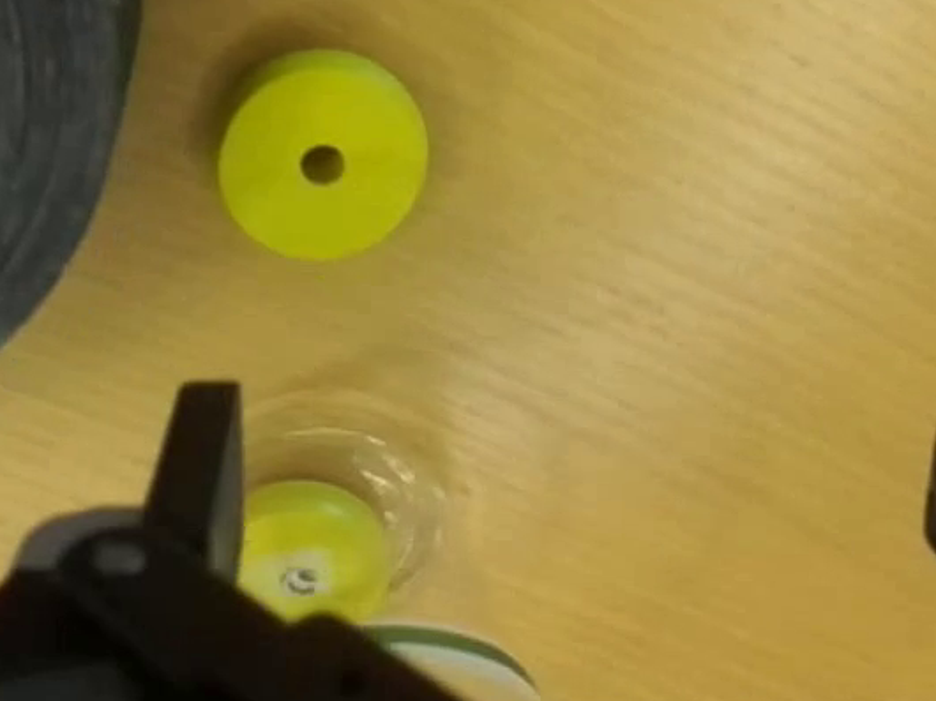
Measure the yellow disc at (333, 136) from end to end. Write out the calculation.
Real span ~ 3.7 cm
Opposite edges: (284, 253), (366, 59)
Apparent span = sqrt((366 - 284)**2 + (253 - 59)**2) = 211 px
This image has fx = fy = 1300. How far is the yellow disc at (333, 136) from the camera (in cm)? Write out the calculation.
Distance = focal length * real span / apparent span = 1300 * 3.7 / 211 = 22.8 cm
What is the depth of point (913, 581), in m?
0.286
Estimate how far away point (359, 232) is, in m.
0.224
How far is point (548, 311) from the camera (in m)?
0.248
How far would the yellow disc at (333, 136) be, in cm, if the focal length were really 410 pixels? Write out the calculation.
Distance = focal length * real span / apparent span = 410 * 3.7 / 211 = 7.2 cm
